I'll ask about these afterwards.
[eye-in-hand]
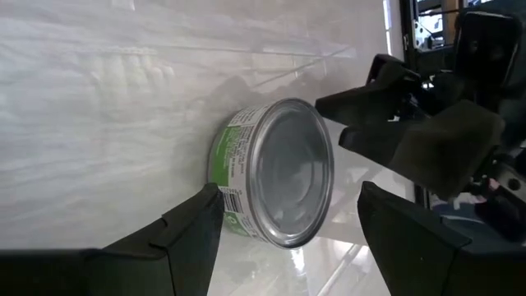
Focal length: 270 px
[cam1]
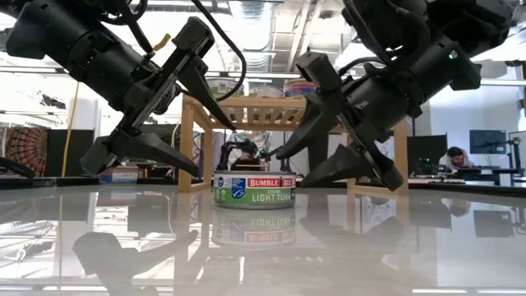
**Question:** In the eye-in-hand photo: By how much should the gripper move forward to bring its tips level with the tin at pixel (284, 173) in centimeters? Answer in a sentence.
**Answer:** Measured along the approach axis, the fingertips are short of the tin at pixel (284, 173) by 3.4 centimeters.

